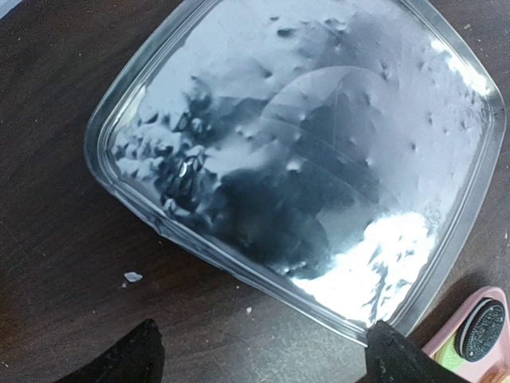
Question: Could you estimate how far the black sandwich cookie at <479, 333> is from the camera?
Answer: 118 mm.

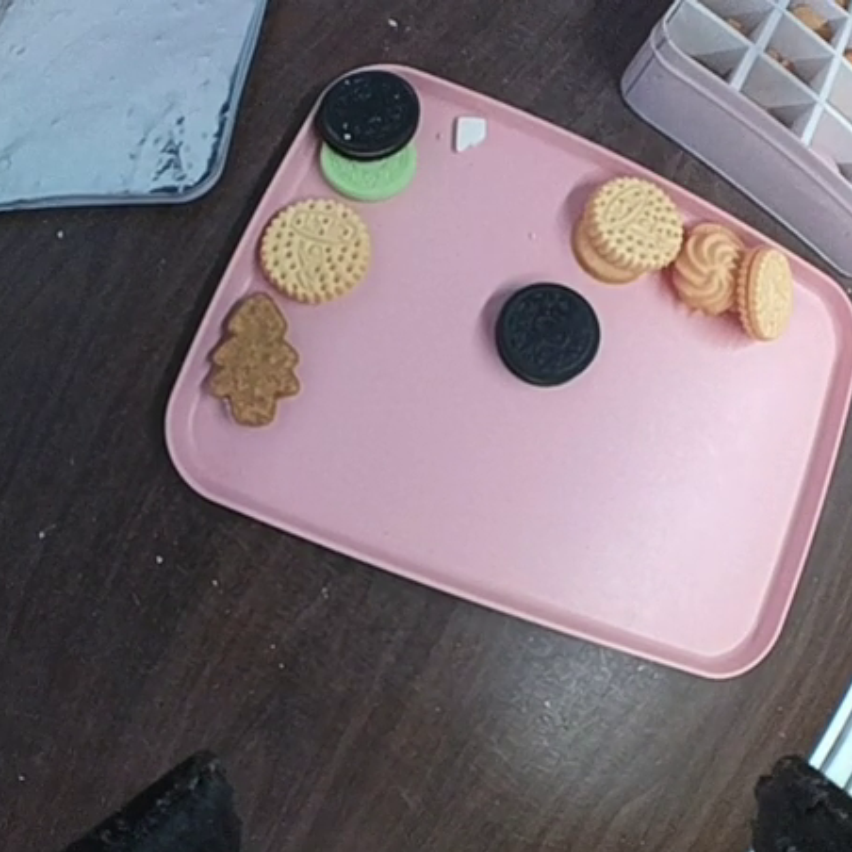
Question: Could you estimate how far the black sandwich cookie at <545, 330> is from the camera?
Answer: 270 mm.

